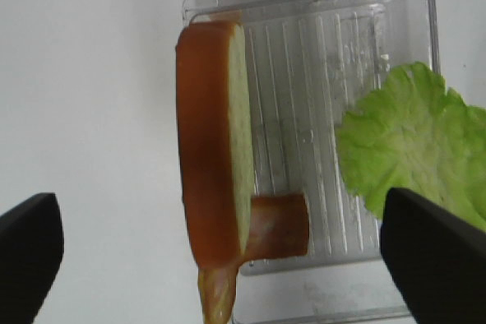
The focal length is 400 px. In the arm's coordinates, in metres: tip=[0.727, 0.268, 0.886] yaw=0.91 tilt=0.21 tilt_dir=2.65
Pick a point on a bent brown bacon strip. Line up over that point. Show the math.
Bent brown bacon strip: pixel (278, 235)
Spot straight below the gripper: (221, 202)
Gap right in the image ≈ 0.038 m
Gap up in the image ≈ -0.077 m
Image right, in the arm's axes = (cos(yaw), sin(yaw)) = (cos(0.91), sin(0.91)) = (0.614, 0.790)
Image up, in the arm's axes = (-sin(yaw), cos(yaw)) = (-0.790, 0.614)
Move = gap right × image right + gap up × image up = 0.038 × (0.614, 0.790) + (-0.077) × (-0.790, 0.614) = (0.084, -0.017) m
Target = tip + move = (0.727, 0.268) + (0.084, -0.017) = (0.811, 0.251) m
Distance to move = √(0.084² + (-0.017)²) = 0.086 m
Lined up already (within 0.02 m)? 0.086 ≥ 0.02, so no
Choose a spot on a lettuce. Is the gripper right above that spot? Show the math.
Lettuce: pixel (412, 135)
Spot straight below the gripper: (221, 202)
Gap right in the image ≈ 0.112 m
Gap up in the image ≈ 0.001 m
Image right, in the arm's axes = (cos(yaw), sin(yaw)) = (cos(0.91), sin(0.91)) = (0.614, 0.790)
Image up, in the arm's axes = (-sin(yaw), cos(yaw)) = (-0.790, 0.614)
Move = gap right × image right + gap up × image up = 0.112 × (0.614, 0.790) + 0.001 × (-0.790, 0.614) = (0.068, 0.089) m
Target = tip + move = (0.727, 0.268) + (0.068, 0.089) = (0.795, 0.357) m
Distance to move = √(0.068² + 0.089²) = 0.112 m
Lined up (within 0.02 m)? 0.112 ≥ 0.02, so no
